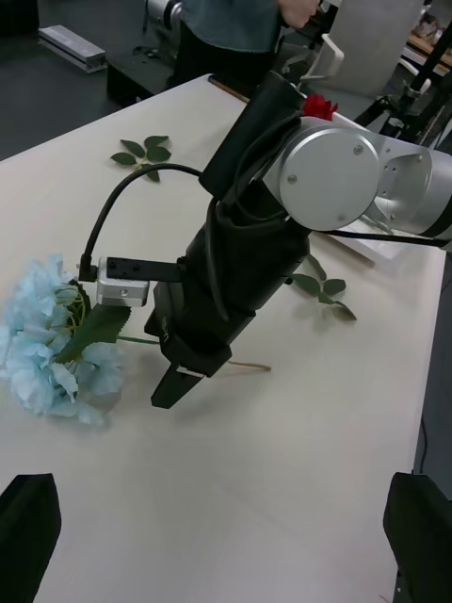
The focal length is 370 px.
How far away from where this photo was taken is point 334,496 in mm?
410

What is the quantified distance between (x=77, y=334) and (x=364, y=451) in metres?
0.365

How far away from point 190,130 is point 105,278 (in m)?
0.598

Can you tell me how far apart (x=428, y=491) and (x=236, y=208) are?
0.708ft

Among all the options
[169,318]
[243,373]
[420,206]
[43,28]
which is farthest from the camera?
[43,28]

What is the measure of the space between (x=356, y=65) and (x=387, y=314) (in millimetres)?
1798

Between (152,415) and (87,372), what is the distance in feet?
0.276

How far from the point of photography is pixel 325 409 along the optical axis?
18.59 inches

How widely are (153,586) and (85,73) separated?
105.52 inches

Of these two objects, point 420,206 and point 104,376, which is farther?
point 104,376

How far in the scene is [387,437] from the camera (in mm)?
475

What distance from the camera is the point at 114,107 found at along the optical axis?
2136 mm

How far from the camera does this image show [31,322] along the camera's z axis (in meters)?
0.335

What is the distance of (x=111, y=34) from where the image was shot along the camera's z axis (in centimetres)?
268.8

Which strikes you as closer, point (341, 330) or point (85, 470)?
point (85, 470)

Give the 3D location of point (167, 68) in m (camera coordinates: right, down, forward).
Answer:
(-0.348, -1.432, 2.241)

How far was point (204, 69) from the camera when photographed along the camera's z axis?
41.61 inches

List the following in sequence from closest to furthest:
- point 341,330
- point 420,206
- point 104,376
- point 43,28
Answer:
point 420,206 → point 104,376 → point 341,330 → point 43,28

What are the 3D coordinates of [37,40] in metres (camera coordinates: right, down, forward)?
(-1.194, -1.676, 2.334)

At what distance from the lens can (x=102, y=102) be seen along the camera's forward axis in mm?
2145

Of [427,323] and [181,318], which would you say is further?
[427,323]

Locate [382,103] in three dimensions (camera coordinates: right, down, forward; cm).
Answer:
(48.8, -61.1, 112.4)

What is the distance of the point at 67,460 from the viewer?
1.167 ft
